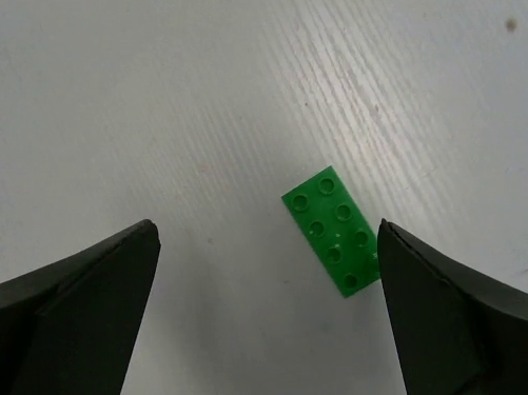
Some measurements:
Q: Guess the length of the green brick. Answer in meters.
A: 0.064
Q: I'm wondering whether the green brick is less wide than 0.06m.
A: Yes
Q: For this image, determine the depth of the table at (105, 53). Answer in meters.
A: 0.236
